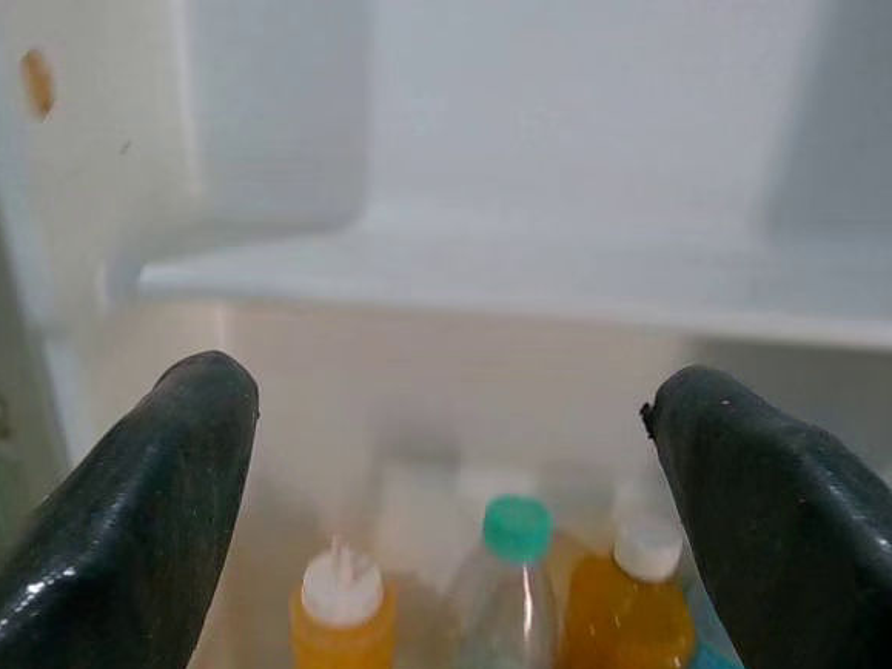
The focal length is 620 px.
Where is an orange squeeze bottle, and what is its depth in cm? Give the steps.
Position in the image: (341, 635)
Endpoints: (291, 631), (395, 631)
Size in pixels = 395 - 291 = 104 px
True size: about 5.0 cm
Depth = focal length * true size / size in pixels = 620 * 5.0 / 104 = 29.8 cm
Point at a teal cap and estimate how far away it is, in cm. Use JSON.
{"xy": [516, 529], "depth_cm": 27.5}
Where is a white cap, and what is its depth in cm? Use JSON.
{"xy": [649, 547], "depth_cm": 28.2}
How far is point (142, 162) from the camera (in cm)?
21.6
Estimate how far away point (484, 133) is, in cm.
24.2
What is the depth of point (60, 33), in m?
0.17
